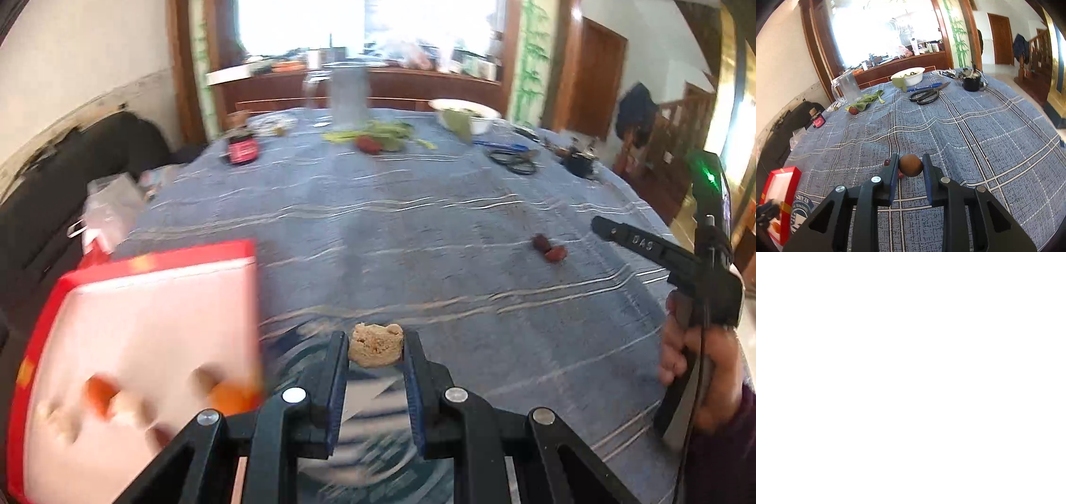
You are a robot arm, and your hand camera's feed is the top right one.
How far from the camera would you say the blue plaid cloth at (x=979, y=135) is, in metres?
0.192
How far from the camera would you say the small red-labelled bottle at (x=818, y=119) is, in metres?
0.421
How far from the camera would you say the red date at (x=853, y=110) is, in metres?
0.400
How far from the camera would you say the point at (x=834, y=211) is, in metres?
0.044
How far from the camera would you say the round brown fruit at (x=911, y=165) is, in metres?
0.107
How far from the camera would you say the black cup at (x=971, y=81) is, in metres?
0.299
